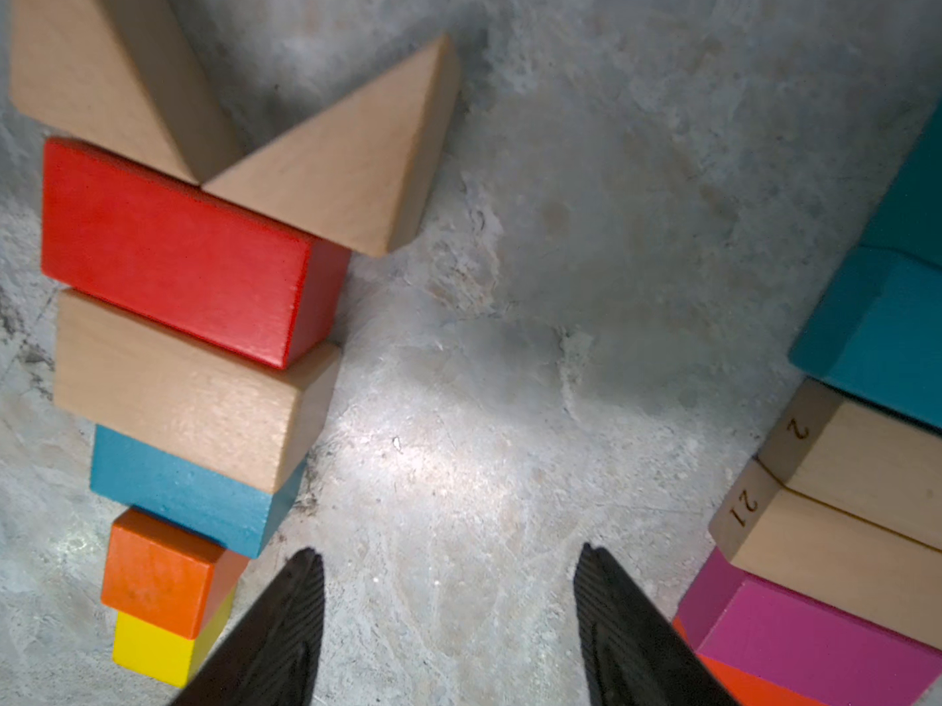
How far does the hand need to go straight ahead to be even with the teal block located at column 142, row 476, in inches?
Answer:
1.1 in
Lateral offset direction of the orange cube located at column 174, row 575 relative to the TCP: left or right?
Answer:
left
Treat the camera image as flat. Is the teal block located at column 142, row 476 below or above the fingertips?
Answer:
above
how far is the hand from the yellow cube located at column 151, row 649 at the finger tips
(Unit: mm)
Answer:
101 mm
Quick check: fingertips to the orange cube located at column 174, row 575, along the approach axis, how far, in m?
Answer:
0.021 m
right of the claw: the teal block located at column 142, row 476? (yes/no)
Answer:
no
